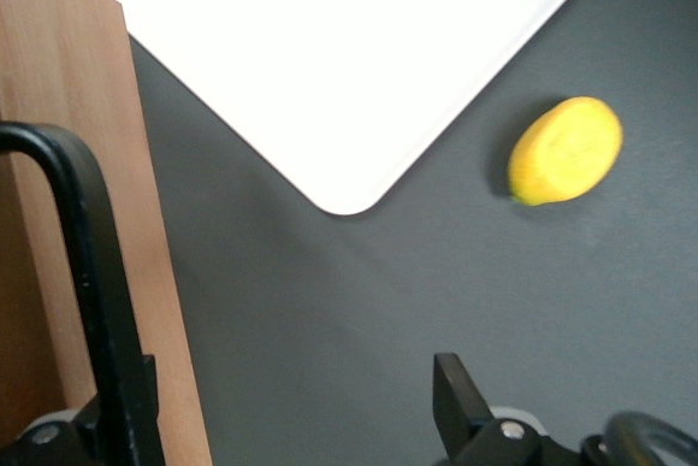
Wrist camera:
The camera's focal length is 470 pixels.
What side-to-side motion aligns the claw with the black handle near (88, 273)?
44mm to the left
